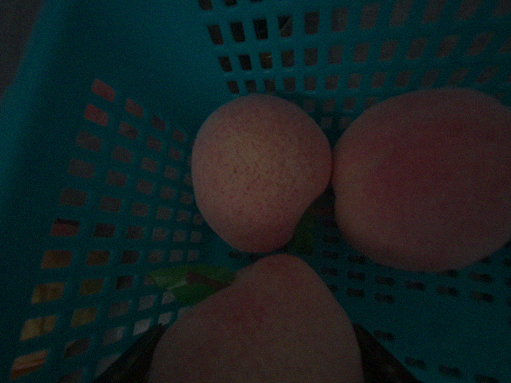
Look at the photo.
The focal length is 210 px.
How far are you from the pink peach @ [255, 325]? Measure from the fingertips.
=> Around 33 millimeters.
